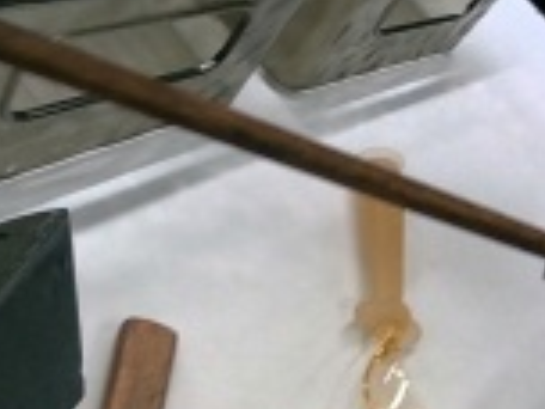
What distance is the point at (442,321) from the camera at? Approximately 0.291 metres.
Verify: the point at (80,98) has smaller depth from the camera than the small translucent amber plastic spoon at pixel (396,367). Yes
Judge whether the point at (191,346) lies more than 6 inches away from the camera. Yes
